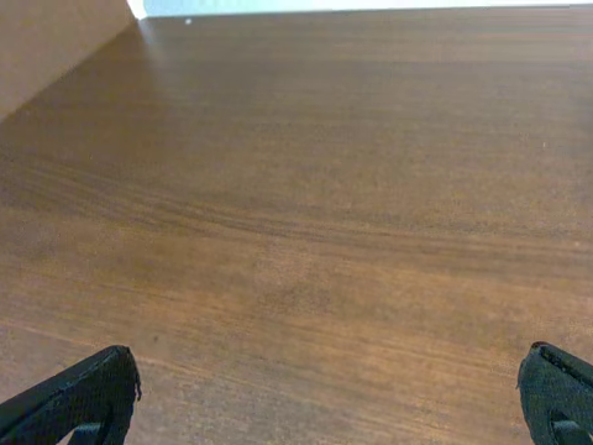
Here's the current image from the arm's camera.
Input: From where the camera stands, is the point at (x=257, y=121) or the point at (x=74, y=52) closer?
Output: the point at (x=257, y=121)
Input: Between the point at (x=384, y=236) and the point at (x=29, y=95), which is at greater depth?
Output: the point at (x=29, y=95)
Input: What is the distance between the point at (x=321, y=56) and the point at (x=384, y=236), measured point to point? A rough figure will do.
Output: about 29 centimetres
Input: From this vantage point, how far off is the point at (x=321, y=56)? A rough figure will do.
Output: about 48 centimetres
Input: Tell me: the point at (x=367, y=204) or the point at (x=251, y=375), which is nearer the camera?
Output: the point at (x=251, y=375)
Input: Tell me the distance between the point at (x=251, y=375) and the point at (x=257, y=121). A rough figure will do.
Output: about 26 centimetres
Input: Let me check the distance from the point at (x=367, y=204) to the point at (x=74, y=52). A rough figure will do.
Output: about 52 centimetres
